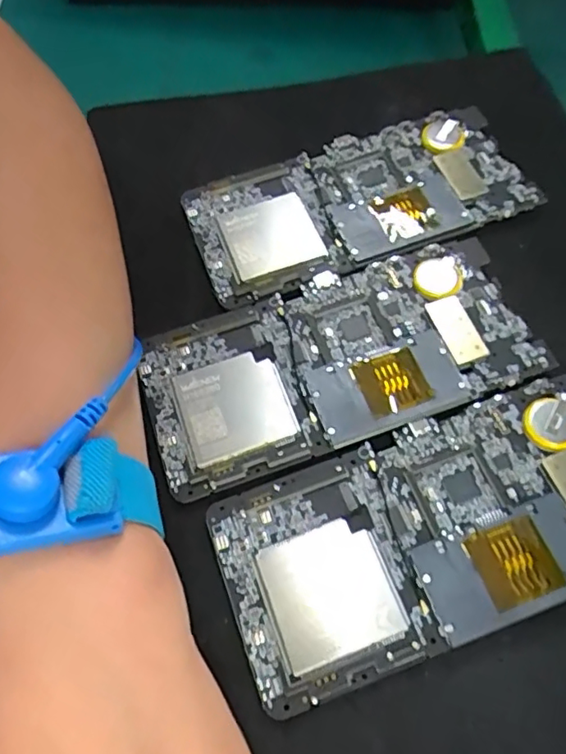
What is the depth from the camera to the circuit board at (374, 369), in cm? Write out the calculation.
Opposite edges: (156, 445), (521, 317)
Actual span parallel to the image plane ≈ 15.3 cm
Span in the image = √((521 − 156)² + (445 − 317)²) = 387 px
Focal length ≈ 580 px
Depth = focal length × actual span ÷ span in the image = 580 × 15.3 ÷ 387 = 22.9 cm
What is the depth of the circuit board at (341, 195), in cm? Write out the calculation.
Opposite edges: (201, 259), (507, 158)
Actual span parallel to the image plane ≈ 14.7 cm
Span in the image = √((507 − 201)² + (259 − 158)²) = 322 px
Depth = focal length × actual span ÷ span in the image = 580 × 14.7 ÷ 322 = 26.5 cm
